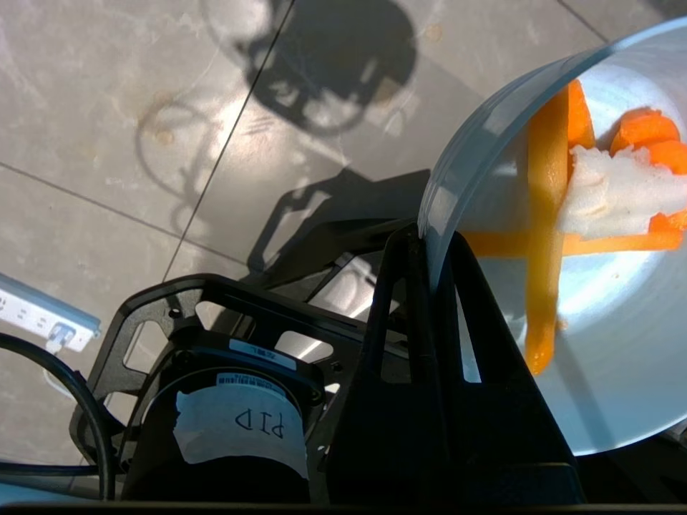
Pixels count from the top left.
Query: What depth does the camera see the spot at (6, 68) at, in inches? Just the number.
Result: 25.4
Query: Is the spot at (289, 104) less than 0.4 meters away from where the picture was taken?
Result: Nope
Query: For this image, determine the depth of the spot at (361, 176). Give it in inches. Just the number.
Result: 29.9
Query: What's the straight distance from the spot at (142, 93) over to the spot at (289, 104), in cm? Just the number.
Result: 19.8
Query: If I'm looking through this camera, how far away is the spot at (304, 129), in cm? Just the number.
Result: 71.5
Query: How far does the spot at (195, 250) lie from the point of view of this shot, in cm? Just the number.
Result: 79.7
